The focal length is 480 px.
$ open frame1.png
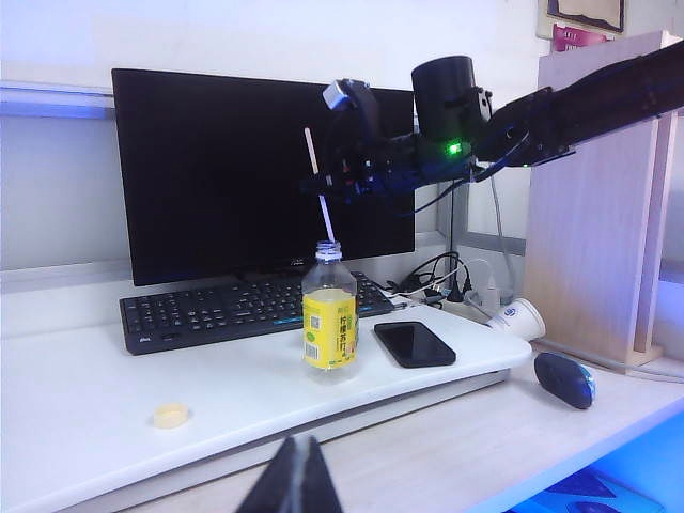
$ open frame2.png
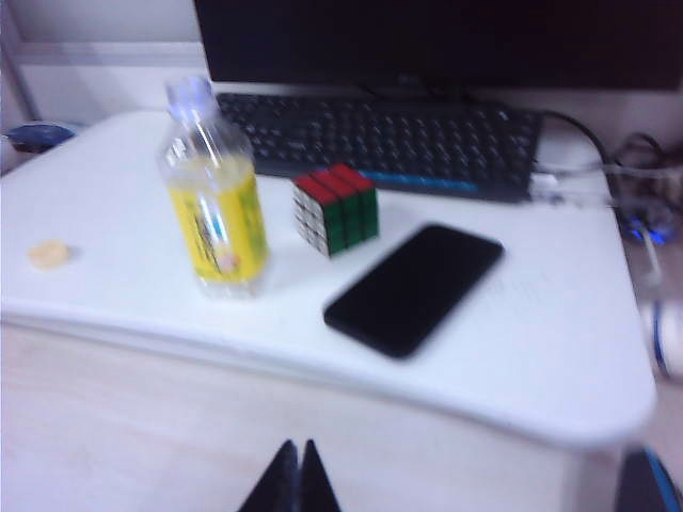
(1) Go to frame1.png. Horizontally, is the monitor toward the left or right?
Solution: Left
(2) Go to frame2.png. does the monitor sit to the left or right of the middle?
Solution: Right
